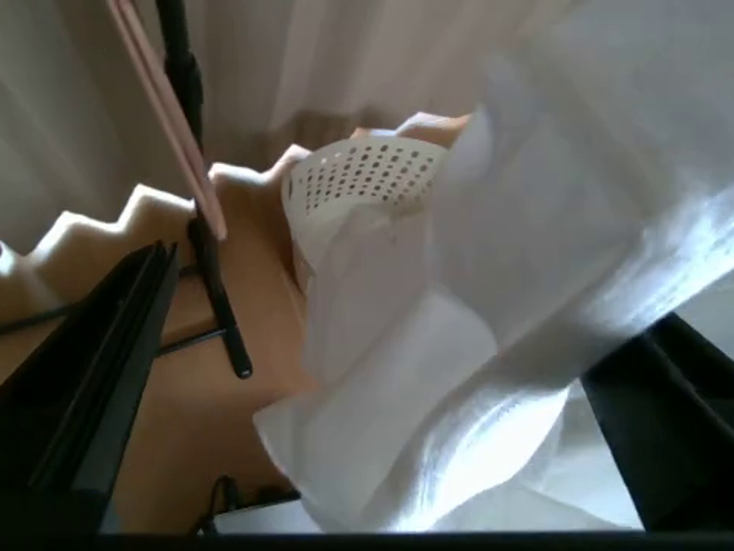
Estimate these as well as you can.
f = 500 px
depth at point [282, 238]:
129.5cm.
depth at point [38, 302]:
109.7cm.
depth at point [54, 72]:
70.3cm.
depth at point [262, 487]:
109.7cm.
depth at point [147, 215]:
122.4cm.
